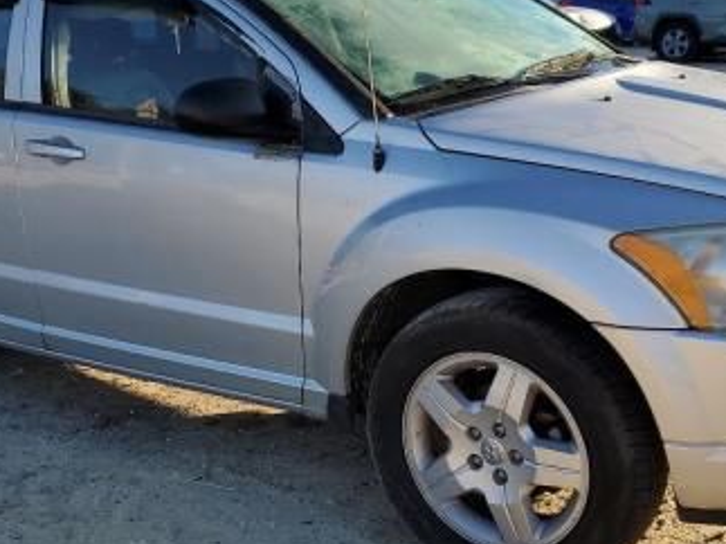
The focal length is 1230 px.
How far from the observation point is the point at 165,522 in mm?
3753

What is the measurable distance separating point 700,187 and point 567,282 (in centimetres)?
39

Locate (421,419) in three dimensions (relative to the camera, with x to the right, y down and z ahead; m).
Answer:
(0.16, 0.40, 3.36)

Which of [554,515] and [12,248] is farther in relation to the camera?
[12,248]

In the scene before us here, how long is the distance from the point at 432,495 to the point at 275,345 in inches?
26.7

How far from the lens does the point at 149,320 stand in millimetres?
3985

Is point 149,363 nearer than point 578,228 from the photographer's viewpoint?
No

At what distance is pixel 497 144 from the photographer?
327cm

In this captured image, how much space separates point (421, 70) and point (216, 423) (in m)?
1.61

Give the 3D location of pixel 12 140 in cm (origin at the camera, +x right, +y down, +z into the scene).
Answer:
(-122, -46, 426)

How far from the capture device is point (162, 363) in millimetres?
4015

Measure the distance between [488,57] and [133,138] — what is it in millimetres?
1178

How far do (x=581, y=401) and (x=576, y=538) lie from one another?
38cm

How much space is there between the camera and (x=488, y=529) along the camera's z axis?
3.34 meters

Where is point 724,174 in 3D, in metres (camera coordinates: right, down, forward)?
(0.89, -0.24, 3.06)

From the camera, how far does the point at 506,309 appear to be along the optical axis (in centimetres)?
314

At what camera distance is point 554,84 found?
3.92 m

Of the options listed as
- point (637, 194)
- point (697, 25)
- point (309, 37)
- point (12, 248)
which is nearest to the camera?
point (637, 194)

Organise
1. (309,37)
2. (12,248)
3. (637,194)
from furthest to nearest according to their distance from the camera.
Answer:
(12,248), (309,37), (637,194)

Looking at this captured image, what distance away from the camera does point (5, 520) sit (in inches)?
149

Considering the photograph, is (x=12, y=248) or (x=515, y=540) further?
(x=12, y=248)

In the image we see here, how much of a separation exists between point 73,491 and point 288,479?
70cm

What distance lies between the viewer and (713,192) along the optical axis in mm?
2980
